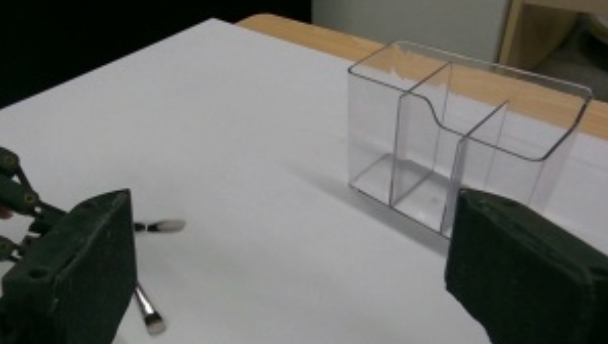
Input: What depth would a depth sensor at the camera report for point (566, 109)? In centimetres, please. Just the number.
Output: 27.2
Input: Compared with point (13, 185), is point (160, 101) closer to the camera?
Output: No
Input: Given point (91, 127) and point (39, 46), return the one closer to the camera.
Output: point (91, 127)
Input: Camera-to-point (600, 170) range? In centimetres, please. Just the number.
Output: 36.5
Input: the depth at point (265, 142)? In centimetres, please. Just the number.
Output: 42.1
